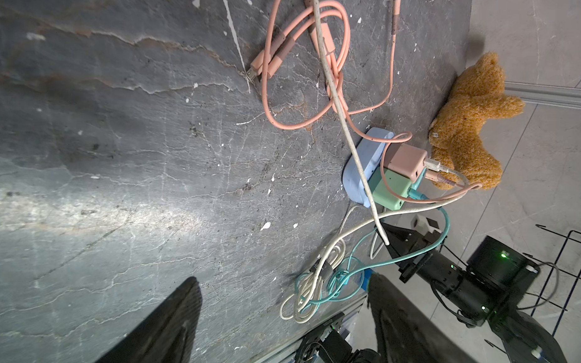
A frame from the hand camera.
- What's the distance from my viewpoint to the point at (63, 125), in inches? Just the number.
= 3.6
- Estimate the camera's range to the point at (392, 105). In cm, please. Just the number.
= 33.4
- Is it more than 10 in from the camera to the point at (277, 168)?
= No.
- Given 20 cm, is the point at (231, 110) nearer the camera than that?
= Yes.
